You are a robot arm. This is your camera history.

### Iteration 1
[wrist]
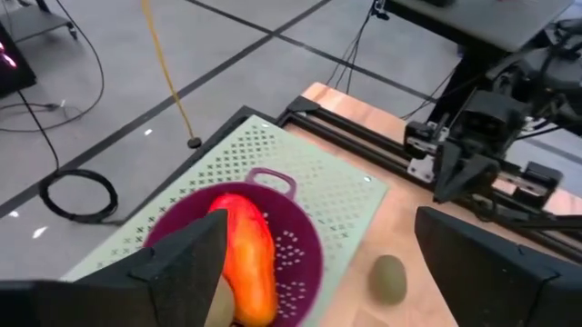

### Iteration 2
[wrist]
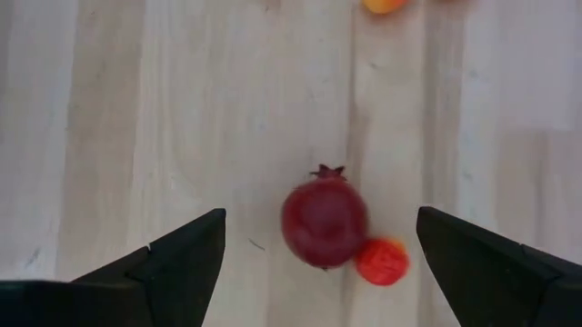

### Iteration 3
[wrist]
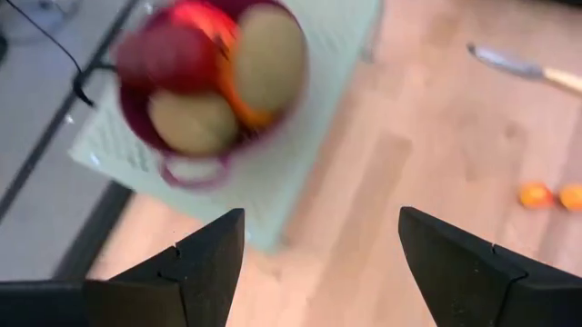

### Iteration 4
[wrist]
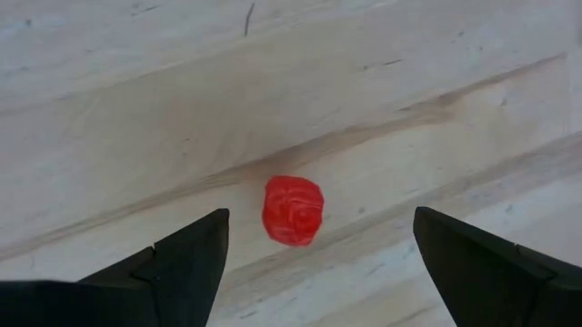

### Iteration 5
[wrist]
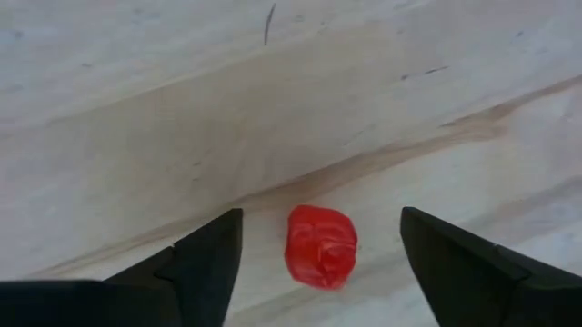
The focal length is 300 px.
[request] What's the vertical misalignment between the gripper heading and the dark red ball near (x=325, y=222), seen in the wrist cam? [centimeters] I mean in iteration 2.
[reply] Down 1.9 cm.
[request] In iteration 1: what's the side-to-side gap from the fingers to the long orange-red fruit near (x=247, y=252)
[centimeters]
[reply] Left 4.8 cm.
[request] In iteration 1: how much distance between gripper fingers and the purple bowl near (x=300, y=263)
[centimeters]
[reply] 18.1 cm.
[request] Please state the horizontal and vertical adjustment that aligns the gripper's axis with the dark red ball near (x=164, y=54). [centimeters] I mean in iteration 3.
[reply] Left 9.5 cm, up 5.9 cm.
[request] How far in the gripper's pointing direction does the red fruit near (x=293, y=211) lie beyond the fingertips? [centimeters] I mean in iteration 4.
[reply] 0.5 cm.
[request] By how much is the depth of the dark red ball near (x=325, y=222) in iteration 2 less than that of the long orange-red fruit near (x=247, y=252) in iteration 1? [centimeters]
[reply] 9.9 cm.
